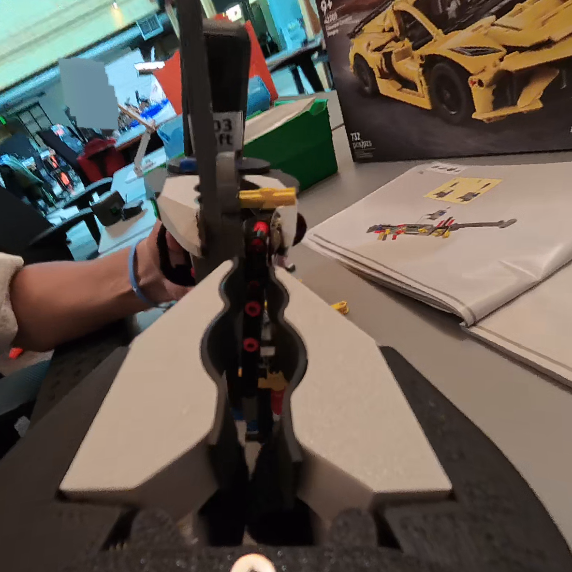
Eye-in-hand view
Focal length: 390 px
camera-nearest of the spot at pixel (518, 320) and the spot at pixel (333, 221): The spot at pixel (518, 320).
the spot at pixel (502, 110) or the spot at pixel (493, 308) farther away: The spot at pixel (502, 110).
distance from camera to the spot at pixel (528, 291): 10.7 inches.
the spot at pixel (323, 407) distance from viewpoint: 3.1 inches.
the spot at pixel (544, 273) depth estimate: 10.7 inches.
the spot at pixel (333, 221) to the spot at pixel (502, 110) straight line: 7.9 inches.
